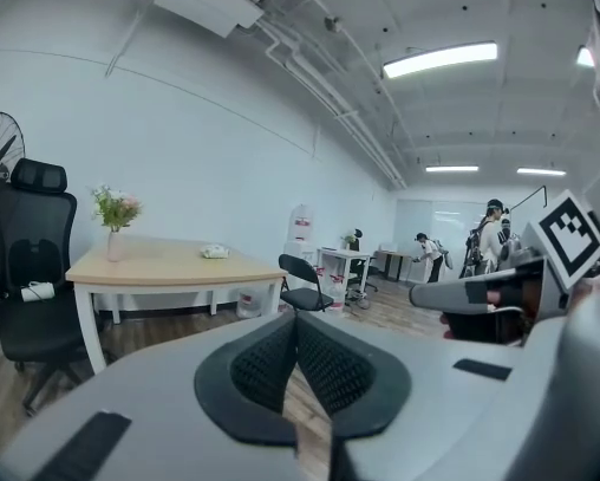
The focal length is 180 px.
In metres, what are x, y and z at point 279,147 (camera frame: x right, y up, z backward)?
(-0.250, 1.138, -1.991)

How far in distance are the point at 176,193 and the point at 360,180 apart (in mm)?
3385

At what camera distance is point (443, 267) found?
3.923 meters

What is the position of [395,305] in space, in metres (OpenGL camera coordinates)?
(1.504, -1.046, -2.581)

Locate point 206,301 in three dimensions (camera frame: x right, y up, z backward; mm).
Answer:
(-926, -622, -1609)

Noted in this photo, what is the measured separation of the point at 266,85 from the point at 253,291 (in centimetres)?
239.5

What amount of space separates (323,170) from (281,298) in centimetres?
199.5

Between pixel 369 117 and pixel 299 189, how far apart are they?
2.278 meters

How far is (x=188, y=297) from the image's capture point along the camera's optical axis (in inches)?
58.21

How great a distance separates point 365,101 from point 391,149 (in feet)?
6.341

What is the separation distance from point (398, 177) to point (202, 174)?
425.3 cm

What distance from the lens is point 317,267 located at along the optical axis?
236.9 cm

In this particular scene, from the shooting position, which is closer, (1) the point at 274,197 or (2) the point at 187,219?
(2) the point at 187,219

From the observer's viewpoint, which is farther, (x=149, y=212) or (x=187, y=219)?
(x=187, y=219)

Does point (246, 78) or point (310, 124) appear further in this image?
point (310, 124)

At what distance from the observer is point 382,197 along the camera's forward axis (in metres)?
4.584

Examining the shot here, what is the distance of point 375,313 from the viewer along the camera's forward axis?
222.4cm

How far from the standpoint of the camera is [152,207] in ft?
3.863

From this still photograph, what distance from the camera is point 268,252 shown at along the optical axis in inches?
83.05

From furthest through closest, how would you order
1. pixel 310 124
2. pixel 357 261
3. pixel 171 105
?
pixel 357 261 > pixel 310 124 > pixel 171 105

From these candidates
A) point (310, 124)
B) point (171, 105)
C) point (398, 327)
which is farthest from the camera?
point (310, 124)

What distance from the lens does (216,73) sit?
1.266 m

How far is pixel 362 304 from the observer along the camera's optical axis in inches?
97.78
